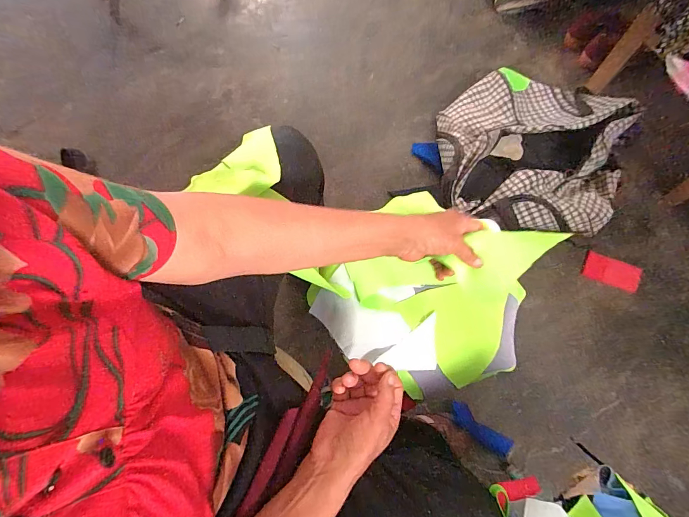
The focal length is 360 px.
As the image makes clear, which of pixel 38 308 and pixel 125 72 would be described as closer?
pixel 38 308

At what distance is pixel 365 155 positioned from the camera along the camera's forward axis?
101.8cm

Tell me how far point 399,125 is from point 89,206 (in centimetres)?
96.6

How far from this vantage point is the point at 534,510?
370mm

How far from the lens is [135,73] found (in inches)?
44.71

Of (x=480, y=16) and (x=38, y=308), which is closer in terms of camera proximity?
(x=38, y=308)

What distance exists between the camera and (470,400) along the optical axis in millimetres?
805

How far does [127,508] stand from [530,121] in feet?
3.59

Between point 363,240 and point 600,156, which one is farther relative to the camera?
point 600,156

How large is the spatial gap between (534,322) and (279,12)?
1.25 metres

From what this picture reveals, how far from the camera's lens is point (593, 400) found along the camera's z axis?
0.83 metres

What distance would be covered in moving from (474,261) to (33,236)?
413 millimetres

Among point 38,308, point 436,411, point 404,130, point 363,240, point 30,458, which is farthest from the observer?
point 404,130

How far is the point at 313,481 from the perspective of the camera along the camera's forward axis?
13.68 inches

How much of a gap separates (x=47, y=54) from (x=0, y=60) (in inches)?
6.39

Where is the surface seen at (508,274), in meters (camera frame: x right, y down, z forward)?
(0.212, 0.021, 0.466)

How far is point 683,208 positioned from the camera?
0.92 metres

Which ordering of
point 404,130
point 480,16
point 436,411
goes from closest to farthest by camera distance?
point 436,411
point 404,130
point 480,16

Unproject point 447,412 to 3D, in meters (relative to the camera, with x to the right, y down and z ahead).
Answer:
(0.224, 0.334, 0.785)

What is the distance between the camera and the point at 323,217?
0.39 meters

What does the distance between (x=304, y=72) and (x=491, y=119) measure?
1.993 ft

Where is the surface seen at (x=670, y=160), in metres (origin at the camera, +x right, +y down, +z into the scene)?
(0.811, -0.243, 0.897)

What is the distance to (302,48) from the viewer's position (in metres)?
1.20
